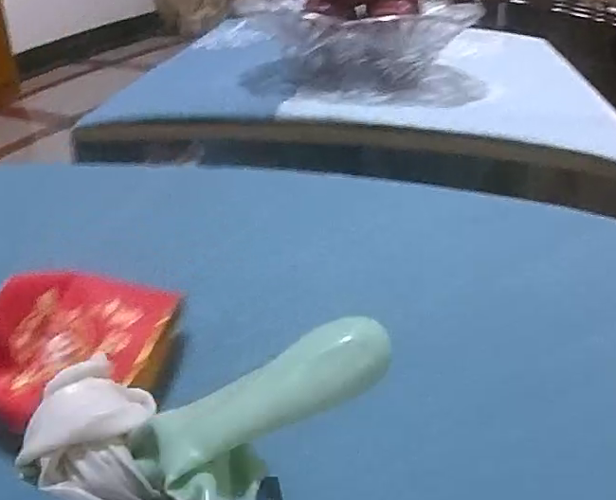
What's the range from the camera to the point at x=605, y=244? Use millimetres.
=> 344
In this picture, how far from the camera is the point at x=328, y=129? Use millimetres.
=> 518
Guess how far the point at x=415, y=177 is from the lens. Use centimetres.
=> 51.8
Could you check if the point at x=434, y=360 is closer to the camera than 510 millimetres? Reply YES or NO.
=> YES.
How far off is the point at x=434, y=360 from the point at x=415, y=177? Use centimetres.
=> 29.0
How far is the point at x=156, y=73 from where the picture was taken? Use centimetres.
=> 72.4
